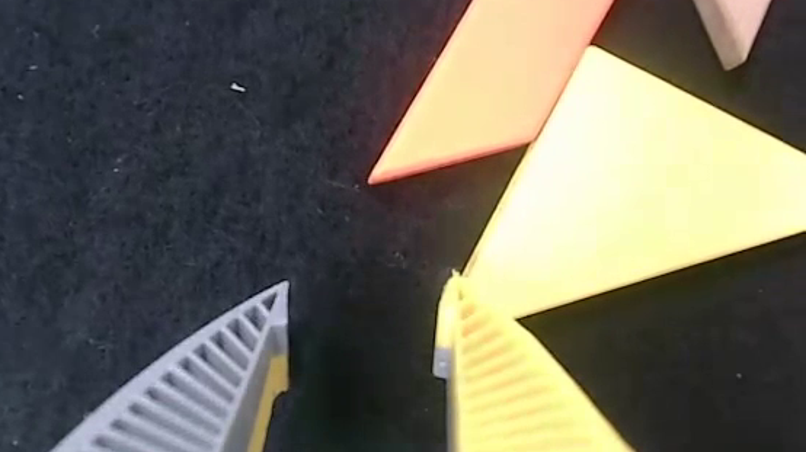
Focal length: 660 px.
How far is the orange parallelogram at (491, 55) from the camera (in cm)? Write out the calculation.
Actual size ≈ 2.6 cm
Opposite edges: (453, 33), (559, 94)
Size in pixels = √((559 - 453)² + (94 - 33)²) = 122 px
Depth = focal length · actual size / size in pixels = 660 · 2.6 / 122 = 14.1 cm
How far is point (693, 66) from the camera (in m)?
0.14
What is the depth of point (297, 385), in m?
0.14
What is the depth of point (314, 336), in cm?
13.9
